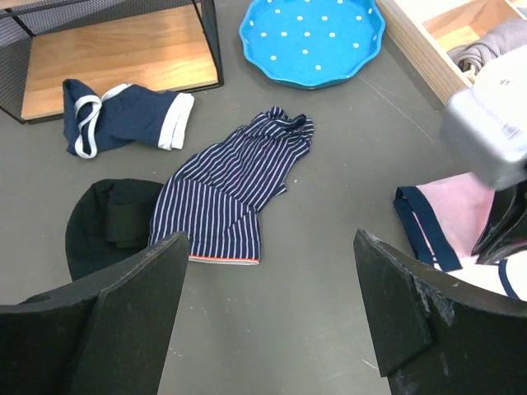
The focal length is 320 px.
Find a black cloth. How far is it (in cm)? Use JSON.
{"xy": [107, 226], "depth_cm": 32.5}
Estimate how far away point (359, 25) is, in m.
0.450
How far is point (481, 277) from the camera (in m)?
0.330
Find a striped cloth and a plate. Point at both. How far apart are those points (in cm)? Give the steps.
Striped cloth: at (226, 193), depth ≈ 37.7 cm
Plate: at (313, 37), depth ≈ 45.1 cm
Gap across the image ≈ 24.9 cm
Depth gap = 45.1 − 37.7 = 7.4 cm
Straight-line distance = √(gap across the image² + depth gap²) = √(24.9² + 7.4²) = 26.0 cm
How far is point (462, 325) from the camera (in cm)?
6.4
